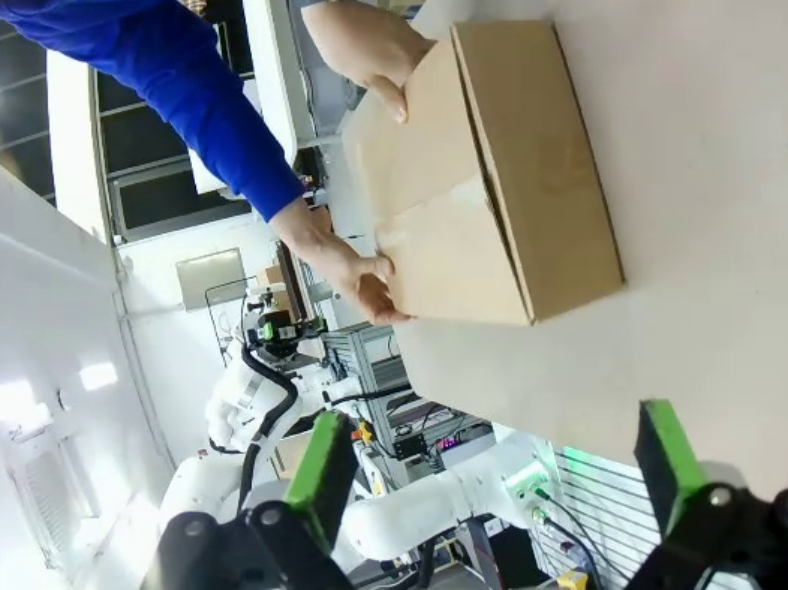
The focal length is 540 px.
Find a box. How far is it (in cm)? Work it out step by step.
Location: (486, 198)
Edge pixels: (437, 43), (522, 324)
Apparent size = √((522 − 437)² + (324 − 43)²) = 294 px
True size ≈ 24.7 cm
Distance from the camera = focal length × true size ÷ apparent size = 540 × 24.7 ÷ 294 = 45.4 cm
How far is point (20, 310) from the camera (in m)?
2.644
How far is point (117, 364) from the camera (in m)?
4.323
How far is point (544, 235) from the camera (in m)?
0.421
